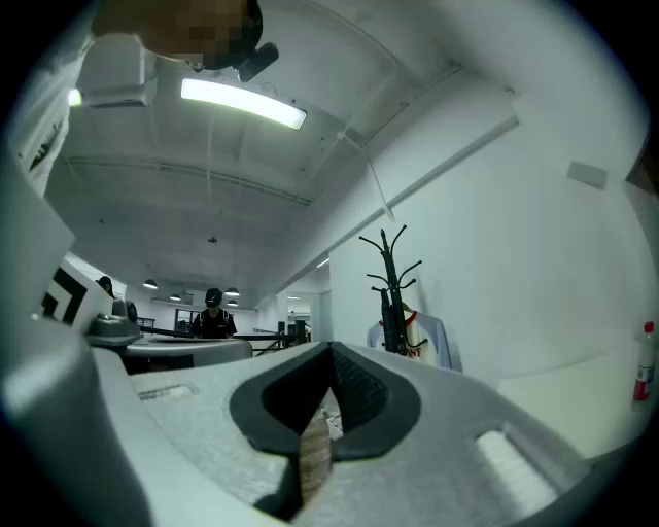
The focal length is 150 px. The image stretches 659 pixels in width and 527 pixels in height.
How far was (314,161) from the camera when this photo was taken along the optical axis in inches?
88.96

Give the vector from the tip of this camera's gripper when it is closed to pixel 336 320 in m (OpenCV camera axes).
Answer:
(0.076, 0.649, 1.678)

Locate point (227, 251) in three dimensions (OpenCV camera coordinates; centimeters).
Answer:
(-351.0, -35.0, 470.4)

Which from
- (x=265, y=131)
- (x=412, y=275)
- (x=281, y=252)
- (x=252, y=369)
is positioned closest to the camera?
(x=252, y=369)

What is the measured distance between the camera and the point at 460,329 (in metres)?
0.72

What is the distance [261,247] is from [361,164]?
4093 mm

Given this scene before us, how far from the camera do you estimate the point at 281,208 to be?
3330 mm

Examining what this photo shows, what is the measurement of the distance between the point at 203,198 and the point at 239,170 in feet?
4.28

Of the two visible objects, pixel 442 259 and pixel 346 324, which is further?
pixel 346 324

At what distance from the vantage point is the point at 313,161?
7.416ft

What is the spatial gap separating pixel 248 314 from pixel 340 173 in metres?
6.69

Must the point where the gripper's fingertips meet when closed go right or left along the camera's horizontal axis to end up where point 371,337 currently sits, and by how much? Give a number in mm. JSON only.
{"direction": "right", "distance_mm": 264}

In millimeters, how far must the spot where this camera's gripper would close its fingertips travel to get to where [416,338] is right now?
901

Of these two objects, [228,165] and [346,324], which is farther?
[228,165]

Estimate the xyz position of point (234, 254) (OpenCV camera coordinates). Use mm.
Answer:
(-3351, -251, 4909)

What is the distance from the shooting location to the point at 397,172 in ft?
4.16

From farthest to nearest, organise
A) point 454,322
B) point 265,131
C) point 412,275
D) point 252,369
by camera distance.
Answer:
point 265,131, point 412,275, point 454,322, point 252,369

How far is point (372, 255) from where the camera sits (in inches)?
58.83

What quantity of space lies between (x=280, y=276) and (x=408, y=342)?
3698 mm

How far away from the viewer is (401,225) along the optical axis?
1.25 metres

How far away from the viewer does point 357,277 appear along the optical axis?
1.61m

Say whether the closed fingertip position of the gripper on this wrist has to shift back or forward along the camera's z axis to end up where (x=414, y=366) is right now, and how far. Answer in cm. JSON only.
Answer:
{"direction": "back", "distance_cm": 3.9}

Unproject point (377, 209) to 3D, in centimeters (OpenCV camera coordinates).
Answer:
(46.2, -51.7, 144.8)

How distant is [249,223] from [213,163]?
1912 millimetres

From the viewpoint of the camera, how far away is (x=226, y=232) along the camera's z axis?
12.741 ft

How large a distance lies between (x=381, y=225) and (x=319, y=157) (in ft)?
5.39

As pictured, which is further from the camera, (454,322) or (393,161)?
(393,161)
